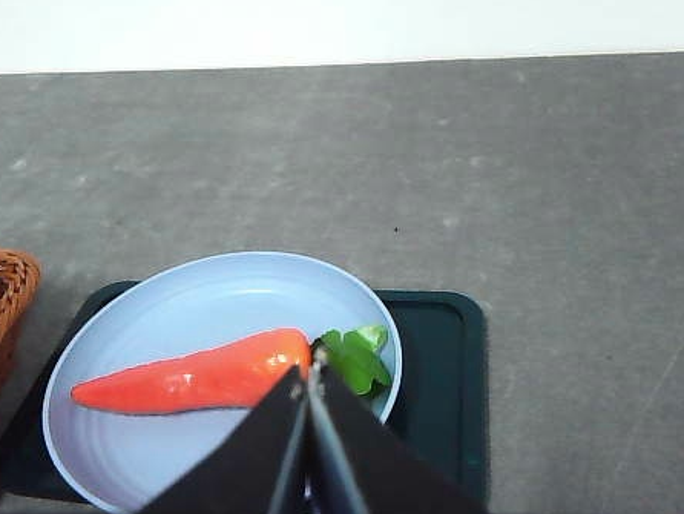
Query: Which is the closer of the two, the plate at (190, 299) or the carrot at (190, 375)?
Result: the carrot
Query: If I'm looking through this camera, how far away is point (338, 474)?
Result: 94 mm
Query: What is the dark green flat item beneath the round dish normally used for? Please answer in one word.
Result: Carrying
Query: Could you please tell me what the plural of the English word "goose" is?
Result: The plural of "goose" is "geese".
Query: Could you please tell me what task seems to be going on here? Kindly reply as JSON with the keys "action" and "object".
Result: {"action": "picking up or placing", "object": "toy vegetable"}
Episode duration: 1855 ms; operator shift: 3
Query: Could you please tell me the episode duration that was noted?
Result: The noted episode duration is 1855 ms.
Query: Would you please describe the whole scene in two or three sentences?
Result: A light blue round plate sits on a dark green tray, holding an orange-red, carrot-shaped vegetable with a green top. The dark jaws of a gripper reach in from the bottom of the view, close to the vegetable. The surface around the tray is grey, with part of a brown woven item at the left edge and a white area along the top.
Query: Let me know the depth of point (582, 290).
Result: 455 mm
